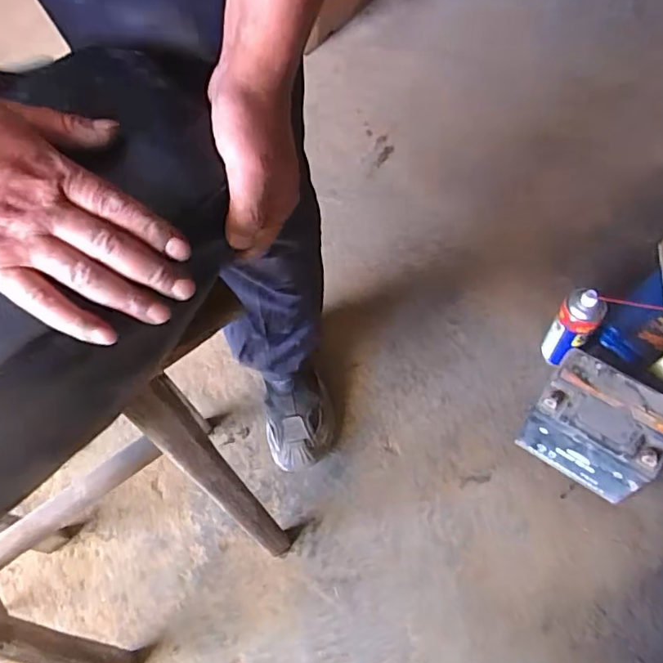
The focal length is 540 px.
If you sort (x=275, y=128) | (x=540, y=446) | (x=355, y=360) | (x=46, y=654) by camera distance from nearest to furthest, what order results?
(x=275, y=128)
(x=46, y=654)
(x=540, y=446)
(x=355, y=360)

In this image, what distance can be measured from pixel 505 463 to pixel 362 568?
29.3cm

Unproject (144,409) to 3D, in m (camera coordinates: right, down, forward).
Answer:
(-0.163, 0.070, 0.481)

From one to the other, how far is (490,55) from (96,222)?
1720 mm

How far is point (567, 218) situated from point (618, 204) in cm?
11.0

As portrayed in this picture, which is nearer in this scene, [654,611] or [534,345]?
[654,611]

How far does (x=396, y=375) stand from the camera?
97.6 cm

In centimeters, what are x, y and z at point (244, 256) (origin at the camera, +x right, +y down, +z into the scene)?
(-6.8, -5.8, 43.9)

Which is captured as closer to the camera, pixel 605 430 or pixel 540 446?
pixel 605 430

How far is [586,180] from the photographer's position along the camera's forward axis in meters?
1.363

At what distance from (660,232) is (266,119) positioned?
0.966 m

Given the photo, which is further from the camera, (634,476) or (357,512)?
(357,512)

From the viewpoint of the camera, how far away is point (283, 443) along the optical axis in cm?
88.0

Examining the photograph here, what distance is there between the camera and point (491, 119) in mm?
1618

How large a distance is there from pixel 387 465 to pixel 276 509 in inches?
7.67

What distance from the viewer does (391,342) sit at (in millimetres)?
1036

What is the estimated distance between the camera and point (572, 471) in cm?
84.0

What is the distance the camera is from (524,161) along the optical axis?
1499 millimetres

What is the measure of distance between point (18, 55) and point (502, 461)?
1.751 m

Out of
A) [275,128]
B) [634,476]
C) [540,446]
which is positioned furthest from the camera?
[540,446]

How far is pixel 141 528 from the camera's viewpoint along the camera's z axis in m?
0.876

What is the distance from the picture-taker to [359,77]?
1683mm

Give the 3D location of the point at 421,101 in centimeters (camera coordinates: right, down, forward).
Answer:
(27.1, -68.3, 166.1)
